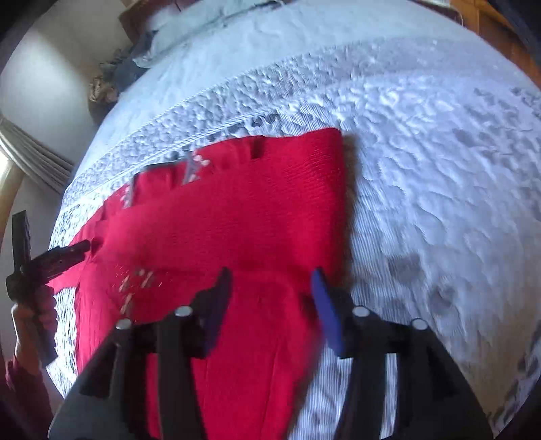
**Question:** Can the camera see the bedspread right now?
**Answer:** yes

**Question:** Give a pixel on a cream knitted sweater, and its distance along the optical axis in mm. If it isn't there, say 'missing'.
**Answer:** missing

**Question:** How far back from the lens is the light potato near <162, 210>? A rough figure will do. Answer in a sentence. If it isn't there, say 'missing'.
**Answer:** missing

